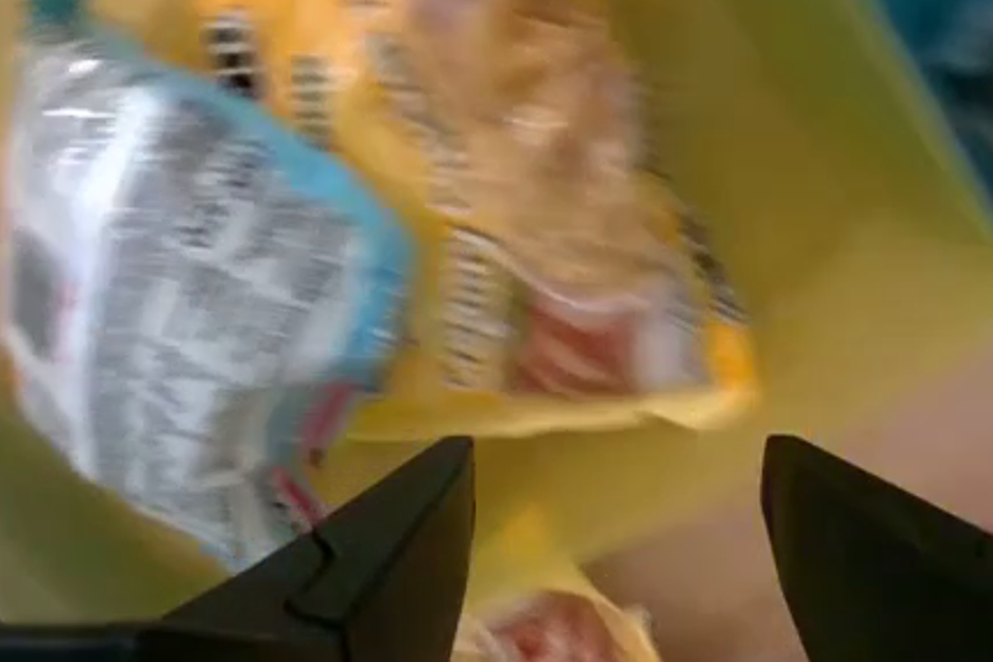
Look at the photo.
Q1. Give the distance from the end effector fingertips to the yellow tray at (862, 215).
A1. 5.1 inches.

